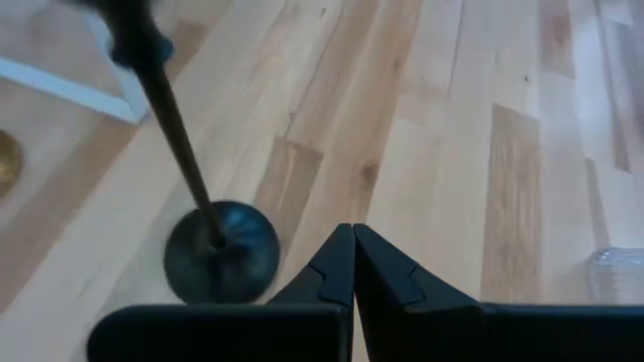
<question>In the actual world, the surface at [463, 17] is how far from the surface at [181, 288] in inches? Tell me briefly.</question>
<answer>Close to 15.1 in.</answer>
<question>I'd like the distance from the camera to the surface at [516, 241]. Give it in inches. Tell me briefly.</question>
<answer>The depth is 9.4 in.</answer>
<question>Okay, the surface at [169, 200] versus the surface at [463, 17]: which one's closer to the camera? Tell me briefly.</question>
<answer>That's the surface at [169, 200].</answer>
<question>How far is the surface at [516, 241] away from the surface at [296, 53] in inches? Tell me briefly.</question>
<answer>Straight line: 9.3 in.</answer>
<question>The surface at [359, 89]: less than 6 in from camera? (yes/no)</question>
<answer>no</answer>
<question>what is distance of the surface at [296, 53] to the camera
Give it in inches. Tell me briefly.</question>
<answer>It's 11.5 in away.</answer>
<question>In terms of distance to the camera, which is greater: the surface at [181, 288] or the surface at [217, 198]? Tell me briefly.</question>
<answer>My answer is the surface at [217, 198].</answer>
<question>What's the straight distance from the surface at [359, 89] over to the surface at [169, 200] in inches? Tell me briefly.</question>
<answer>Roughly 7.0 in.</answer>
